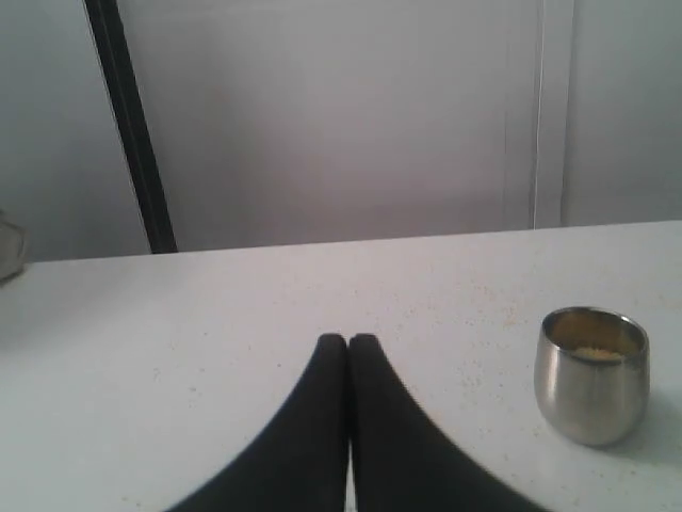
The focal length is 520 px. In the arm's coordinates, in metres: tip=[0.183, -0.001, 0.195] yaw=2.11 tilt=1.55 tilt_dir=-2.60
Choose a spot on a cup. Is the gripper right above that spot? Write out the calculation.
Cup: pixel (590, 372)
Where the gripper would land: below the picture
Offset right in the picture ≈ 0.152 m
Offset up in the picture ≈ 0.183 m
Picture right, in the arm's axes = (cos(yaw), sin(yaw)) = (cos(2.11), sin(2.11)) = (-0.513, 0.858)
Picture up, in the arm's axes = (-sin(yaw), cos(yaw)) = (-0.858, -0.513)
Move = offset right × picture right + offset up × picture up = 0.152 × (-0.513, 0.858) + 0.183 × (-0.858, -0.513) = (-0.235, 0.037) m
Goal = tip + move = (0.183, -0.001) + (-0.235, 0.037) = (-0.052, 0.036) m
Length of the move = √((-0.235)² + 0.037²) = 0.238 m
Lined up (within 0.02 m)? 0.238 ≥ 0.02, so no
